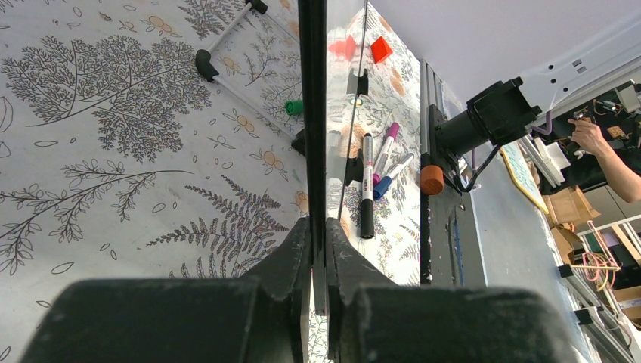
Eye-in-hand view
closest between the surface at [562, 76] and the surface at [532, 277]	The surface at [562, 76].
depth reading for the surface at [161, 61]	230 mm.
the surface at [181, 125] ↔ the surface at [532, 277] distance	636 mm.
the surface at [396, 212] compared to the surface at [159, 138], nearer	The surface at [159, 138].
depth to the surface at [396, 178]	396 mm.
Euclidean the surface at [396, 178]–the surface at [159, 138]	275 mm.
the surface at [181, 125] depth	216 mm.
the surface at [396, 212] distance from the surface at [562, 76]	290 mm.
